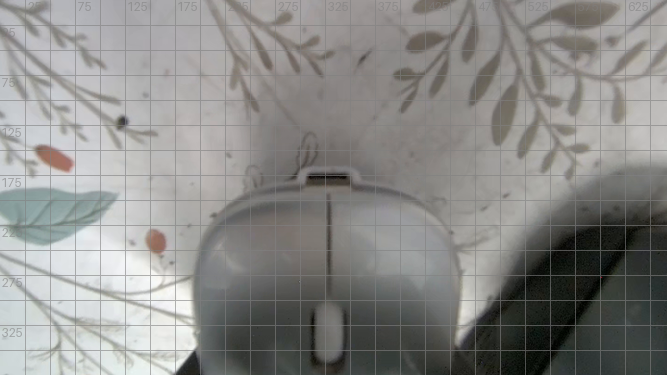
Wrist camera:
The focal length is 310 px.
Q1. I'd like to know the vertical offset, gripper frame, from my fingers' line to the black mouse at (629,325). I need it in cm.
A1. up 2.1

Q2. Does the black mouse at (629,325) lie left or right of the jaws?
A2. right

